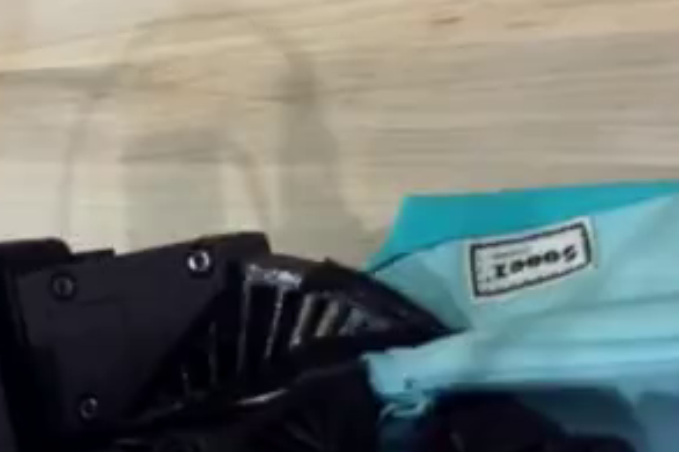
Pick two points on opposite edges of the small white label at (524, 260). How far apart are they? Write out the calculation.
Actual size: about 3.1 cm
Endpoints: (467, 272), (591, 247)
Size in the image = sqrt((591 - 467)^2 + (272 - 247)^2) = 126 px
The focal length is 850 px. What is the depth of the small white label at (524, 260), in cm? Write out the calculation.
Depth = focal length * actual size / size in the image = 850 * 3.1 / 126 = 20.9 cm
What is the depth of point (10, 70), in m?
0.444
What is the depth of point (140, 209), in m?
0.404
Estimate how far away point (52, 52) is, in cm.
42.7
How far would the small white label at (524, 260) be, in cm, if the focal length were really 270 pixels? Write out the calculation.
Depth = focal length * actual size / size in the image = 270 * 3.1 / 126 = 6.6 cm
